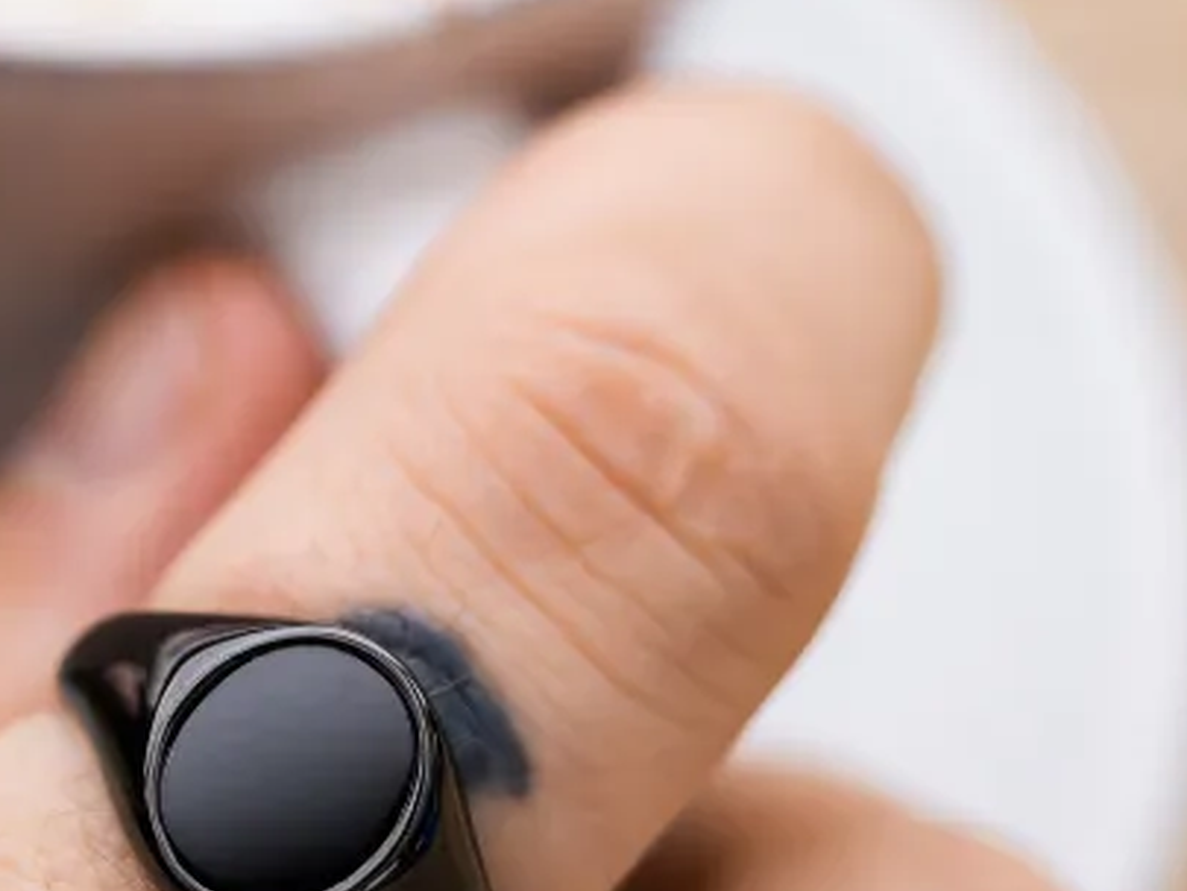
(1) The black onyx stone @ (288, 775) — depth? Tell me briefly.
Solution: The camera sees the black onyx stone @ (288, 775) at a depth of 18.7 centimeters.
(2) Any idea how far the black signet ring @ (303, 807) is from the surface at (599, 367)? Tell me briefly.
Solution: Between the black signet ring @ (303, 807) and the surface at (599, 367), the distance is 2.5 centimeters.
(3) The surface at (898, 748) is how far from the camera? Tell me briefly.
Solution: The surface at (898, 748) appears at a camera distance of 26.9 centimeters.
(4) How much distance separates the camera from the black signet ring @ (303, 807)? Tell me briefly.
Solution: The black signet ring @ (303, 807) is at a depth of 18.7 centimeters.
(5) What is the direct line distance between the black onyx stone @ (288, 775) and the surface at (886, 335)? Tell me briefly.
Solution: distance from the black onyx stone @ (288, 775) to the surface at (886, 335) is roughly 3.8 centimeters
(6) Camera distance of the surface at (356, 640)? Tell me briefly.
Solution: The range from the camera to the surface at (356, 640) is 19.1 centimeters.
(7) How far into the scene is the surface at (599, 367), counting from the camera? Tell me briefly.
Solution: Relative to the camera, the surface at (599, 367) sits at a depth of 19.8 centimeters.
